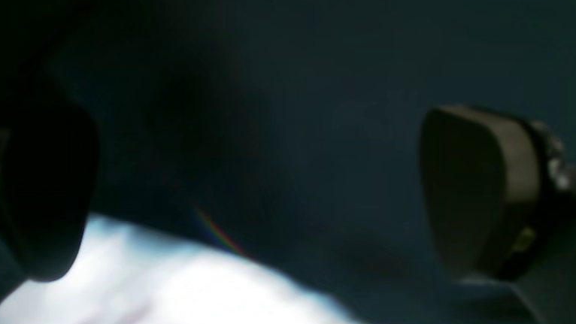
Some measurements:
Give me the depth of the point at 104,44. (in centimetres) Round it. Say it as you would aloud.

fourteen centimetres

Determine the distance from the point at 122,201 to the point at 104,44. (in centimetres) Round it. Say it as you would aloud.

six centimetres

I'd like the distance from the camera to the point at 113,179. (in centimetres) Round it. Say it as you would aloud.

fifteen centimetres

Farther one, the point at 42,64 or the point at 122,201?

the point at 122,201

